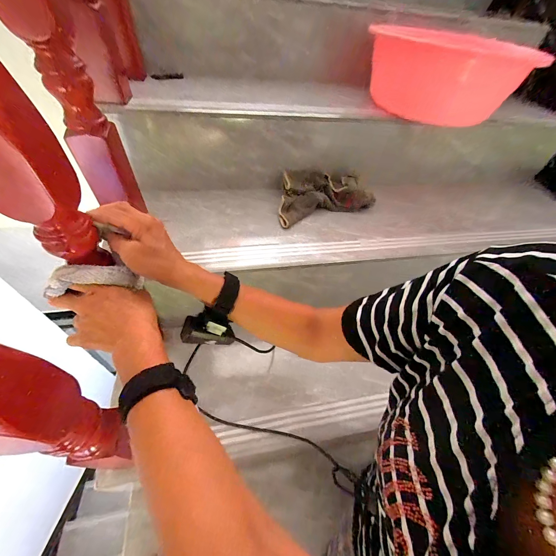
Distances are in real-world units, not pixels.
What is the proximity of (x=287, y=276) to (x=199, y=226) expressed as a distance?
0.217m

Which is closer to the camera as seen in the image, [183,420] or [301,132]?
[183,420]

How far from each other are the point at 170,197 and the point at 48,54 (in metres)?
0.308

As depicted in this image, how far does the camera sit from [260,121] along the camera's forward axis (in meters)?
0.537

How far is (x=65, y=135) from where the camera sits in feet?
1.161

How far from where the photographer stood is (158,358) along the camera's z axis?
260mm

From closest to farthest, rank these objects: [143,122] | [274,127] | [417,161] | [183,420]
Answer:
[183,420] < [143,122] < [274,127] < [417,161]

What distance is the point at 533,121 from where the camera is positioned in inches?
27.11

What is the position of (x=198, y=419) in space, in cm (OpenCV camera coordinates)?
(-7.1, 12.5, 22.6)

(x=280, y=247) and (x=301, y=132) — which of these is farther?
(x=301, y=132)

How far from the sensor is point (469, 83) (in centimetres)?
57.5

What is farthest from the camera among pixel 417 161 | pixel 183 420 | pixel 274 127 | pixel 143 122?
pixel 417 161

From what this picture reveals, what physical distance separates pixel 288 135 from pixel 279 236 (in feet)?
0.808

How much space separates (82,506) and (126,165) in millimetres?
497

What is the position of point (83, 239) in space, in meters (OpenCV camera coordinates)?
(-0.225, -0.044, 0.294)

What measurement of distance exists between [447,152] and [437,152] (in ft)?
0.115

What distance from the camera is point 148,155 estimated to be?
0.542 metres

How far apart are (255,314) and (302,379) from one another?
0.241 m

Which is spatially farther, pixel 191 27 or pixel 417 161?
pixel 417 161

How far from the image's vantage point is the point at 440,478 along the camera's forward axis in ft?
0.619

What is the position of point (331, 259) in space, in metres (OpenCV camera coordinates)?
(0.108, -0.038, 0.516)

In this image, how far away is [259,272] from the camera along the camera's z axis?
495 mm

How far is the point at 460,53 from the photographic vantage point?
49.4cm
